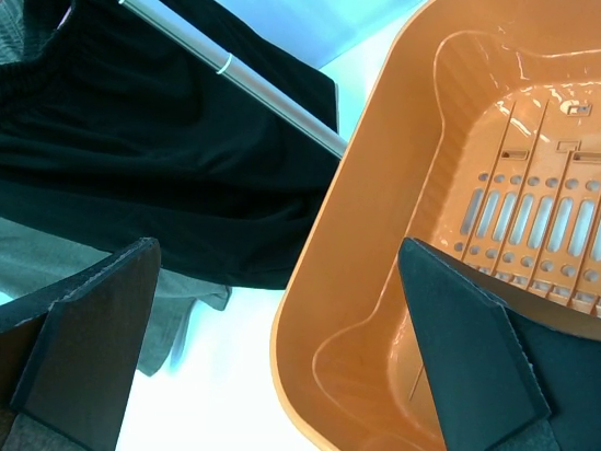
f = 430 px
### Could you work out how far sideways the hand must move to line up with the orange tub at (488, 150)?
right 215 mm

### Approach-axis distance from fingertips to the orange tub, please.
234 mm

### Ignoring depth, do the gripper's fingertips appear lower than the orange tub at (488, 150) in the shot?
yes

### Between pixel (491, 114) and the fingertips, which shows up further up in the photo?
pixel (491, 114)

